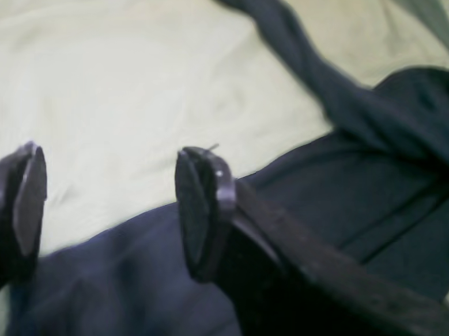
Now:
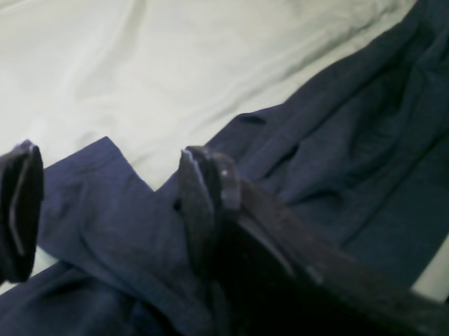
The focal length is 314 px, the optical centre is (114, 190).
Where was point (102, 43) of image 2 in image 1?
[233, 38]
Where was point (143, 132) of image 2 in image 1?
[264, 113]
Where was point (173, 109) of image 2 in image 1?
[289, 102]
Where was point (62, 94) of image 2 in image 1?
[198, 69]
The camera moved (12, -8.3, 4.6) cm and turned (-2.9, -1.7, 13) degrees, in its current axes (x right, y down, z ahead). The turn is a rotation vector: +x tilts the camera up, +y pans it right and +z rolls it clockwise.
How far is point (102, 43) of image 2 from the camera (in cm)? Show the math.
Same point in image 1: (233, 38)
Lens distortion: small
Corrected for the turn = (233, 38) rotated by (2.9, 1.7, -13) degrees = (207, -9)
Shift in x = 207 - 102 = 105 px
Pixels from centre = 207 - 114 = 93 px
Depth = (focal length * move right - pixels from centre * move ahead) / shift = (314 * 12 - 93 * 4.6) / 105 = (3768 - 427.8) / 105 = 3340.2 / 105 = 31.8 cm
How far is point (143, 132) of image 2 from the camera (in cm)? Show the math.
Same point in image 1: (264, 113)
Lens distortion: small
Corrected for the turn = (264, 113) rotated by (2.9, 1.7, -13) degrees = (254, 61)
Shift in x = 254 - 143 = 111 px
Pixels from centre = 254 - 114 = 140 px
Depth = (focal length * move right - pixels from centre * move ahead) / shift = (314 * 12 - 140 * 4.6) / 111 = (3768 - 644) / 111 = 3124 / 111 = 28.1 cm
